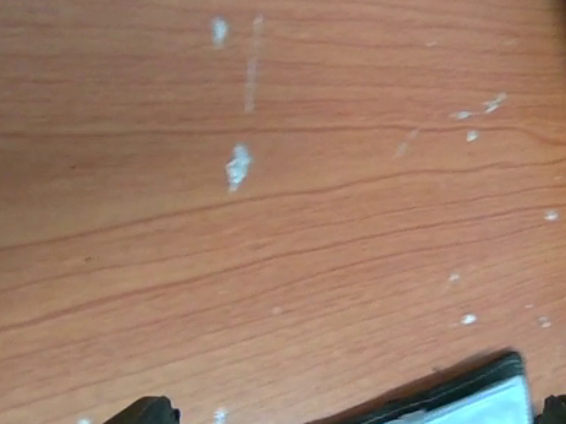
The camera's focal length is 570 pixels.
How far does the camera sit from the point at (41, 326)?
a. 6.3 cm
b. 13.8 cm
b
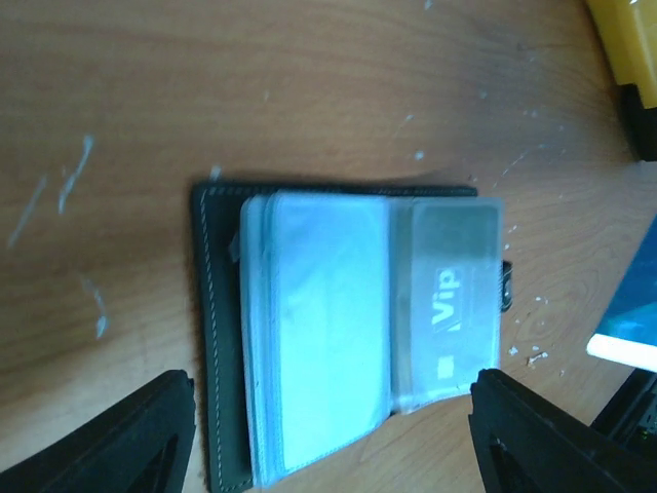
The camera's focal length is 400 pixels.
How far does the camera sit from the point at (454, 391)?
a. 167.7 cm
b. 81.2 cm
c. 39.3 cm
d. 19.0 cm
d
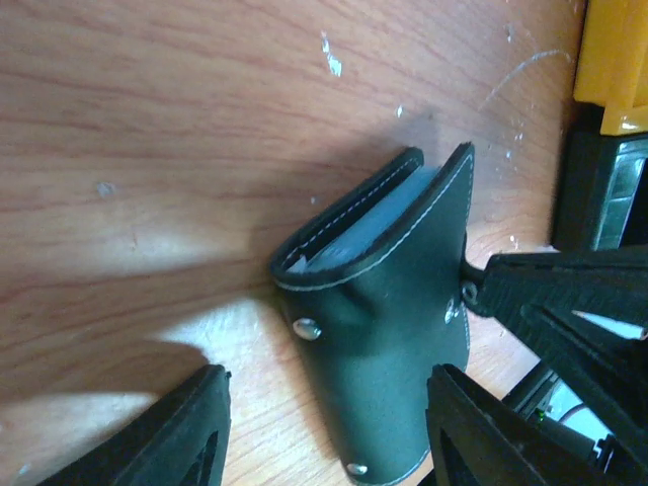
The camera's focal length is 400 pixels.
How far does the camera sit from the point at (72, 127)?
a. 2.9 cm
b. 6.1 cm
b
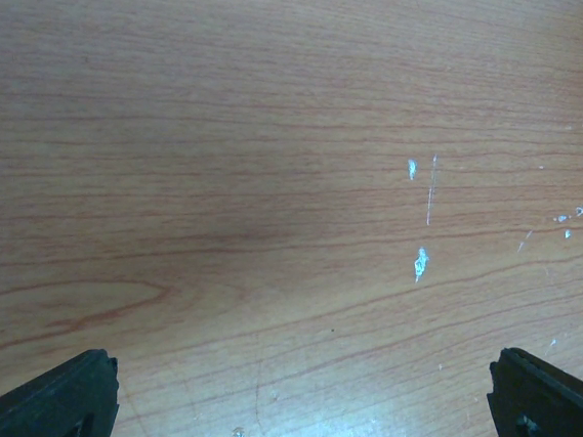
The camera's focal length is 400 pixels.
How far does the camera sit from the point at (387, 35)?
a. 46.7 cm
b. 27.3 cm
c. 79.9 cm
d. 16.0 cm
d
